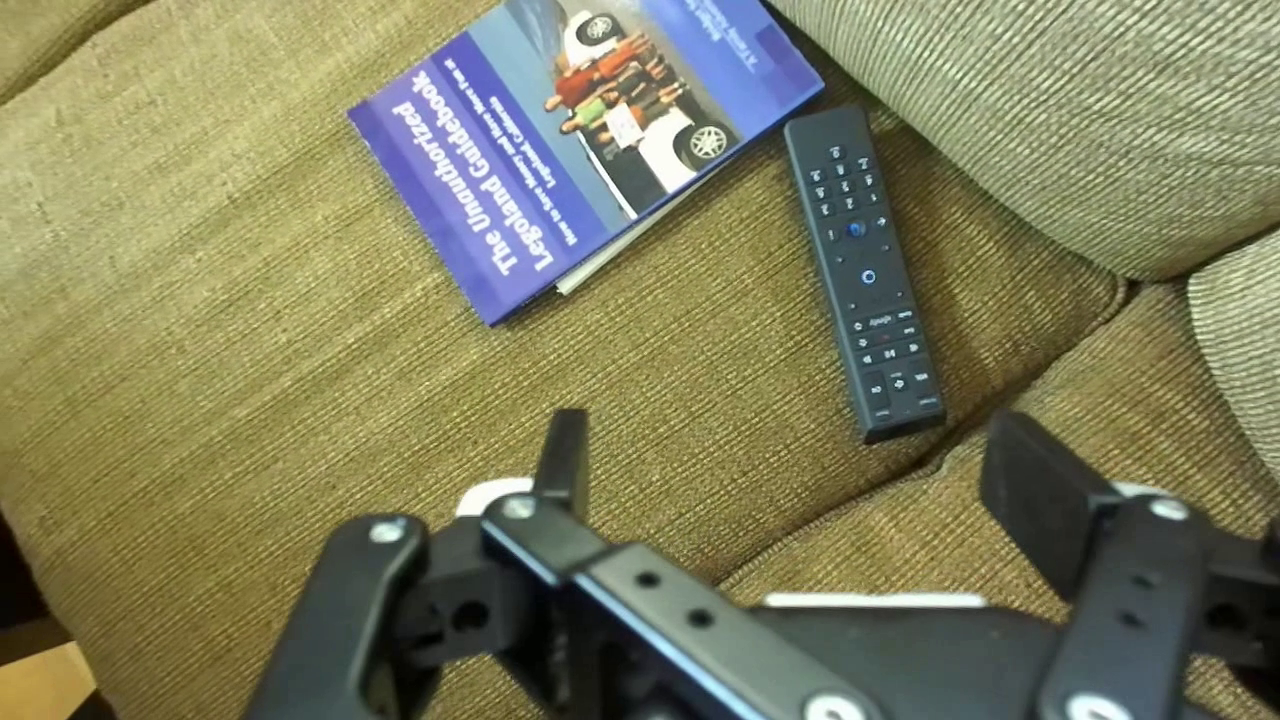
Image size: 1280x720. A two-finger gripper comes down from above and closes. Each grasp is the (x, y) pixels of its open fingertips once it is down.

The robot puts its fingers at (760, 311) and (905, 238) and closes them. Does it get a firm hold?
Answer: Yes

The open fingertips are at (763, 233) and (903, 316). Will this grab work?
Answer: No

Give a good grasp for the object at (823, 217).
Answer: [[757, 300], [917, 262]]

